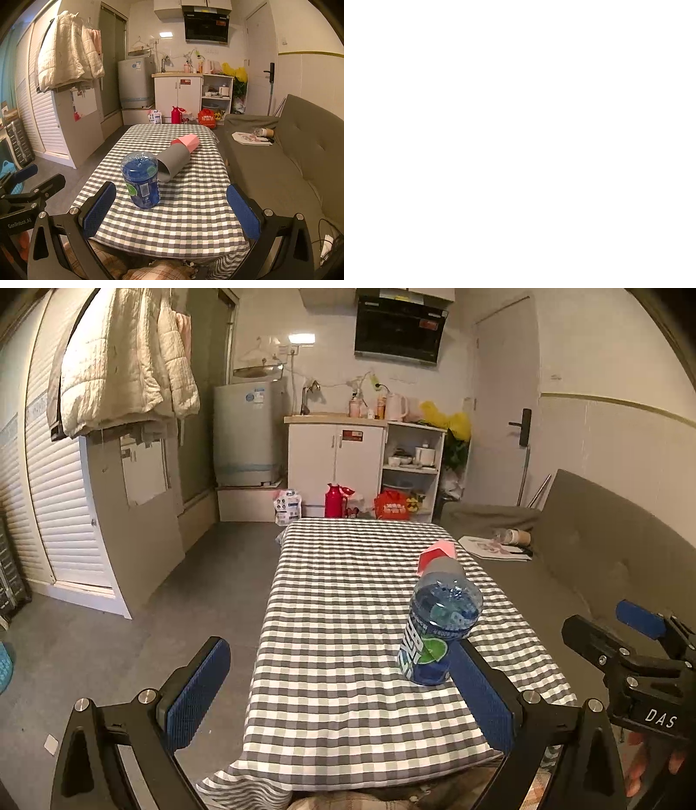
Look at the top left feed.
Quick check: how far is the grey tube located at [174, 160] from the blue cup located at [141, 179]? Roughly is fine.
12 cm
Would the blue cup located at [141, 179] go between two walls 3.6 cm apart?
No
